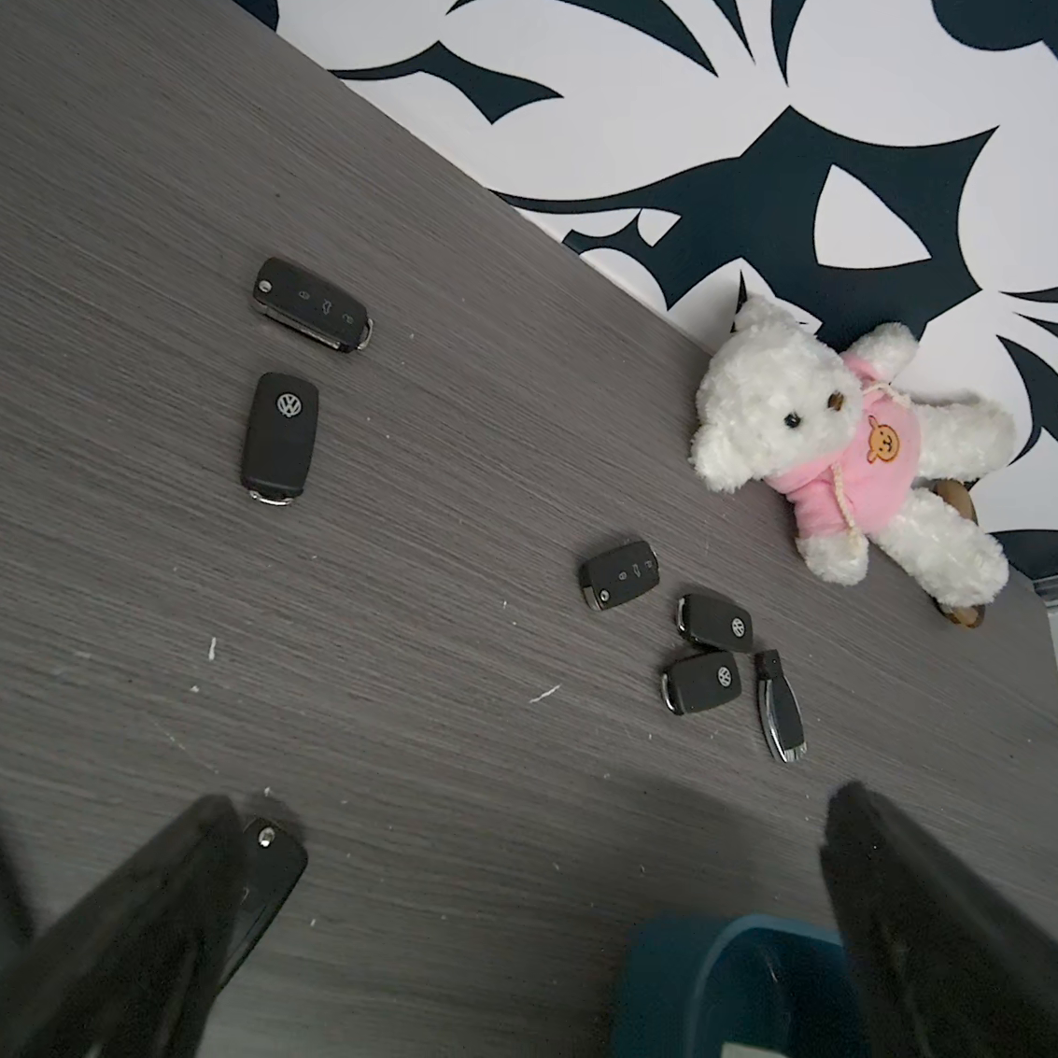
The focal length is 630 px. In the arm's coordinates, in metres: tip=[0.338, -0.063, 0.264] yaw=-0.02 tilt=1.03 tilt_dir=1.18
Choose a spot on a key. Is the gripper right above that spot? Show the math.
Key: pixel (271, 859)
Spot straight below the gripper: (243, 818)
Error right in the picture ≈ 0.011 m
Error up in the picture ≈ -0.015 m
Picture right, in the arm's axes = (cos(yaw), sin(yaw)) = (cos(-0.02), sin(-0.02)) = (1.000, -0.020)
Picture up, in the arm's axes = (-sin(yaw), cos(yaw)) = (0.020, 1.000)
Move = error right × picture right + error up × picture up = 0.011 × (1.000, -0.020) + (-0.015) × (0.020, 1.000) = (0.011, -0.015) m
New position = tip + move = (0.338, -0.063) + (0.011, -0.015) = (0.349, -0.078) m
Length of the move = √(0.011² + (-0.015)²) = 0.019 m
Lined up (within 0.02 m)? 0.019 < 0.02, so yes
